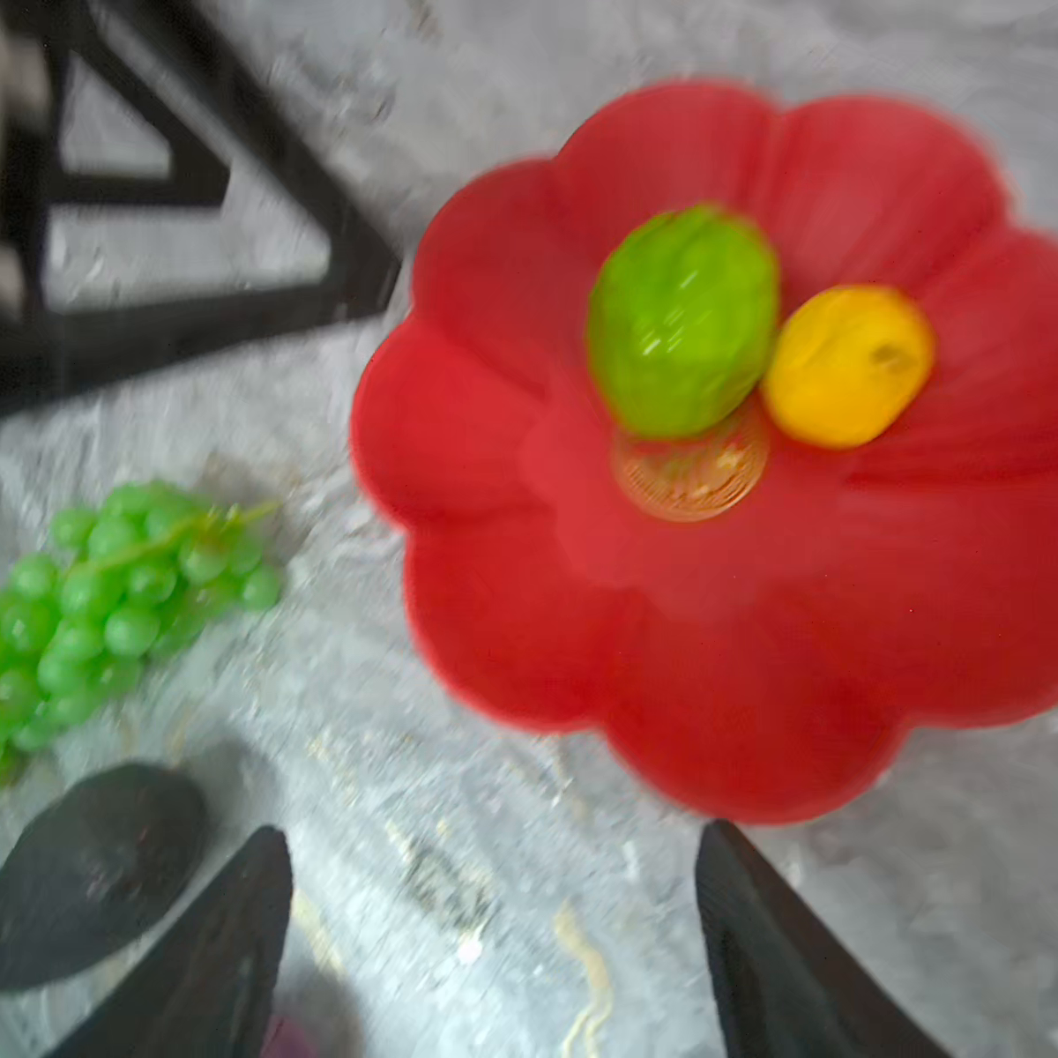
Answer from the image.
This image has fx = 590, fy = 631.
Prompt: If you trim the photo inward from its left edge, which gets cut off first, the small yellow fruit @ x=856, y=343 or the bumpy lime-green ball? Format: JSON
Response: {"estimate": "the bumpy lime-green ball"}

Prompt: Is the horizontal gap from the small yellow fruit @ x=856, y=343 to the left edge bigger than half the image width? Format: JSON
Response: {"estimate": "yes"}

